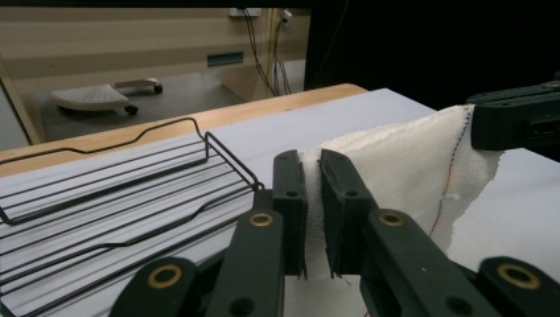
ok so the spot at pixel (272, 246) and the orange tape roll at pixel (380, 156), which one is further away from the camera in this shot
Orange tape roll not visible

